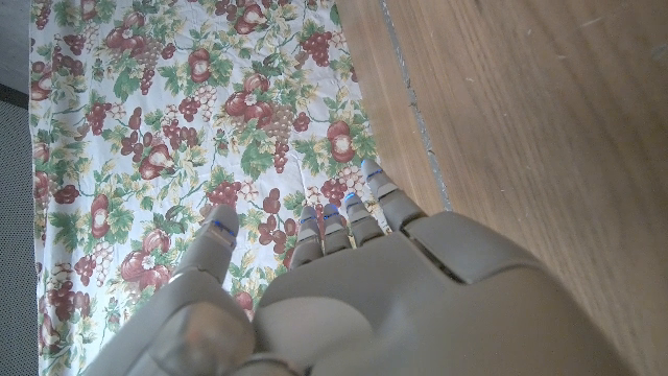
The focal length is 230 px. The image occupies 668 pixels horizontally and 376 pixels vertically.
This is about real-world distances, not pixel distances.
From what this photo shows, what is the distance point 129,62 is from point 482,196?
85.7cm

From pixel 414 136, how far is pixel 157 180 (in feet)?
1.91

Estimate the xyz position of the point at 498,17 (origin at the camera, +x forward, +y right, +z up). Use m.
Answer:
(0.141, 0.102, 0.098)

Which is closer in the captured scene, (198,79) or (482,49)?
(482,49)

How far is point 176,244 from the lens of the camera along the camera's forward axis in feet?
1.73

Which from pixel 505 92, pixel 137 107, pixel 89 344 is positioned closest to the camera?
pixel 505 92

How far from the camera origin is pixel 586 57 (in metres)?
0.10

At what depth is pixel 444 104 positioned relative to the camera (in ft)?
0.73

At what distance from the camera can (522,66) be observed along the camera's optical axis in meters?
0.13

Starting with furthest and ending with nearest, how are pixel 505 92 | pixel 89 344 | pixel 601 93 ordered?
pixel 89 344 > pixel 505 92 > pixel 601 93

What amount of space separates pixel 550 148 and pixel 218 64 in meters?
0.69

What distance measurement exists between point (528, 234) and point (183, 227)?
602mm

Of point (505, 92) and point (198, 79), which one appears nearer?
point (505, 92)

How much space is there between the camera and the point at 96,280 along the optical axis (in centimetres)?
52.7

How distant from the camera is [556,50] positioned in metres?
0.11

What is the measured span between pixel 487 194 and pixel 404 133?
174 millimetres

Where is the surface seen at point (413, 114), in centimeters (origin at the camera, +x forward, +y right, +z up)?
(29.3, 10.7, 9.1)

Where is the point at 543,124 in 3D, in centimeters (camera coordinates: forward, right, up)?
(13.0, 11.9, 3.5)

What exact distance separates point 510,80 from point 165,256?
2.102 feet

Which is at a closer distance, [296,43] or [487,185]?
[487,185]

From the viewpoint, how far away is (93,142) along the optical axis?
59.4 centimetres

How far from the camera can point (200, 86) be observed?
0.60m

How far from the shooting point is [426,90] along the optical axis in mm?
247
